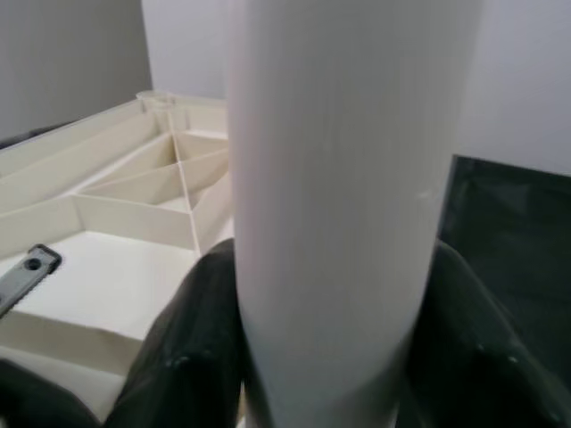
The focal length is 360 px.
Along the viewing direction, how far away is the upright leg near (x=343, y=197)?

The estimated depth of the upright leg near (x=343, y=197) from the camera is 2.0 inches.

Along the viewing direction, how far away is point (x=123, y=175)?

The estimated depth of point (x=123, y=175) from the camera is 13.0 inches.

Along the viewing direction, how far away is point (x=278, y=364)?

The estimated depth of point (x=278, y=364) from the camera is 2.4 inches.

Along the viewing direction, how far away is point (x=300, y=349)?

The estimated depth of point (x=300, y=349) from the camera is 2.3 inches.

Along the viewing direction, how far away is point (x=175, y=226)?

The estimated depth of point (x=175, y=226) from the camera is 10.1 inches.

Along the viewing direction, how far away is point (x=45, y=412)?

The estimated depth of point (x=45, y=412) from the camera is 4.2 inches.

